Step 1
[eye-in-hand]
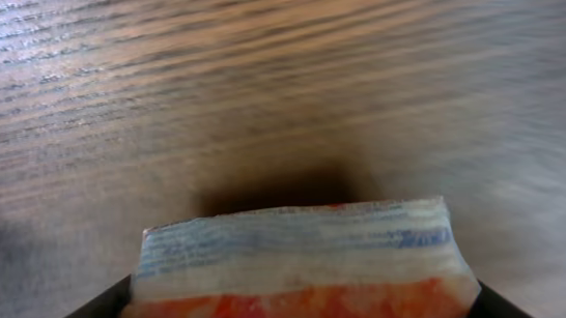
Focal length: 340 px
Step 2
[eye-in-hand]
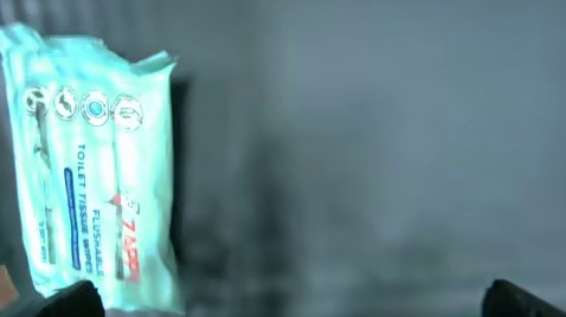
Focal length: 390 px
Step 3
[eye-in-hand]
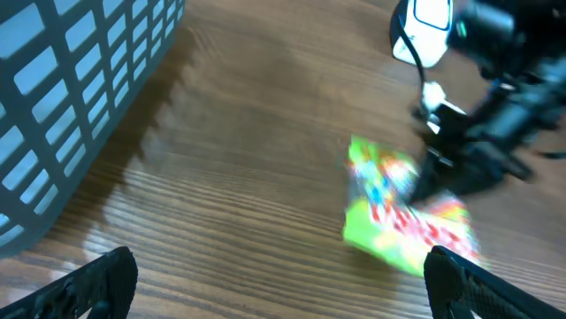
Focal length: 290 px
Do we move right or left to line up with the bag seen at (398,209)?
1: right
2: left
1
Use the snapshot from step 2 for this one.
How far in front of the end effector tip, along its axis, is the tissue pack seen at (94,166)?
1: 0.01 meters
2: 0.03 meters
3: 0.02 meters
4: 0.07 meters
4
